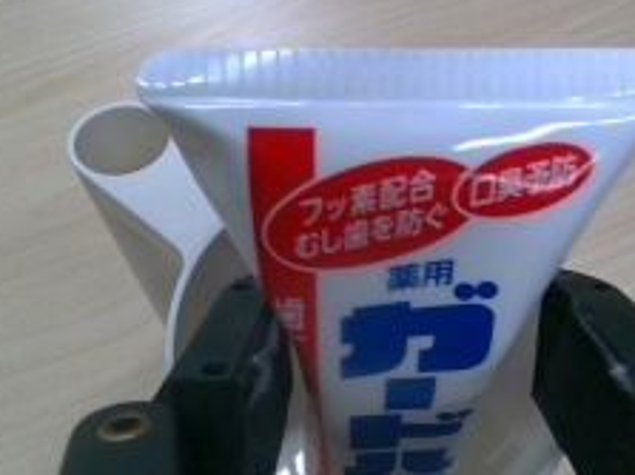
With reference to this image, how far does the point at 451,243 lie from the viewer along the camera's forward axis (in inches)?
2.63

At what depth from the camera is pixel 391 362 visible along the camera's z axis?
0.078 m

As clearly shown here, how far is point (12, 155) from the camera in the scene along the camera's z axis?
260 millimetres

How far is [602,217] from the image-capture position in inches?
9.81

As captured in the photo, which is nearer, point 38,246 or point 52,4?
point 38,246

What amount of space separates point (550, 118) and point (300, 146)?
0.025 m

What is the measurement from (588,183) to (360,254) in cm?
2.5

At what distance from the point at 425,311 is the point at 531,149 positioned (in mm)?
23

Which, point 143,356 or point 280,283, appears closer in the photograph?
point 280,283

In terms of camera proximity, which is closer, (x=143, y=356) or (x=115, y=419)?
(x=115, y=419)

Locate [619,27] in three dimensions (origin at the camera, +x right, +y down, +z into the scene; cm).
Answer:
(15.7, -10.9, 31.8)

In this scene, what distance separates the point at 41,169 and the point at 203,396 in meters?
0.212

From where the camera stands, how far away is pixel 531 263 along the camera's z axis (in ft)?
0.226

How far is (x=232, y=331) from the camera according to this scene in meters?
0.083

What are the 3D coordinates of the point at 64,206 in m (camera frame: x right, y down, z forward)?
(-0.097, -0.012, 0.246)

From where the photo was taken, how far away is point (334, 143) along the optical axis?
6.1cm

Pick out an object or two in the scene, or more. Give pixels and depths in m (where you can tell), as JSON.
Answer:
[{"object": "white toothpaste tube", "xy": [394, 206], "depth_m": 0.064}, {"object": "white cup", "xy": [126, 163]}]

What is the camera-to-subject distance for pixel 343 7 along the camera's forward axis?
31.9cm
